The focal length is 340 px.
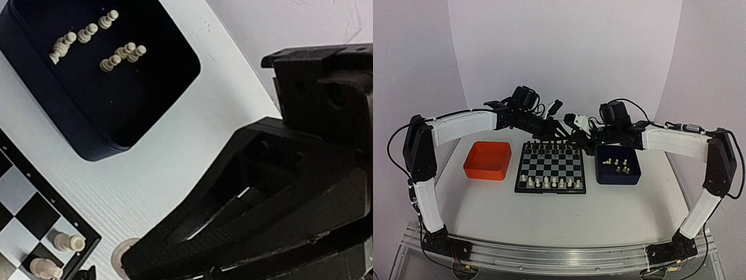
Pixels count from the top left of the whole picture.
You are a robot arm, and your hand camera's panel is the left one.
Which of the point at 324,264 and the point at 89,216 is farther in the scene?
the point at 89,216

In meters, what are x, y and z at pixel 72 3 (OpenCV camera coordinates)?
(-0.135, -0.162, 0.368)

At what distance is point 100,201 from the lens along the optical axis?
1.118 ft

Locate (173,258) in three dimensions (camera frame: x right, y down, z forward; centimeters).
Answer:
(-0.3, 3.5, 9.8)

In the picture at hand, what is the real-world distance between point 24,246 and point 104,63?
0.721 feet

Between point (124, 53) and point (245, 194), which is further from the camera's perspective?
point (124, 53)

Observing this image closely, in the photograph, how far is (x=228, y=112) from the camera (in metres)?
0.54

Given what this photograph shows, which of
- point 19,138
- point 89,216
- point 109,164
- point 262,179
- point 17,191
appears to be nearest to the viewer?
point 262,179

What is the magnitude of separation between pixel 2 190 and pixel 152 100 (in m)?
0.22

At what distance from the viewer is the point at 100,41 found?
0.39 m

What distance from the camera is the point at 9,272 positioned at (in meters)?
0.24

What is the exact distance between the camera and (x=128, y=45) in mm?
387

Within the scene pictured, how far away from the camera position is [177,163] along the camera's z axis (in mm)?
434

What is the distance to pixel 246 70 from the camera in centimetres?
61.8

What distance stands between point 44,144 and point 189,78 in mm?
190

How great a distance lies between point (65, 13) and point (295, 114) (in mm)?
325

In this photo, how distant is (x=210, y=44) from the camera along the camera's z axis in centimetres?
55.4
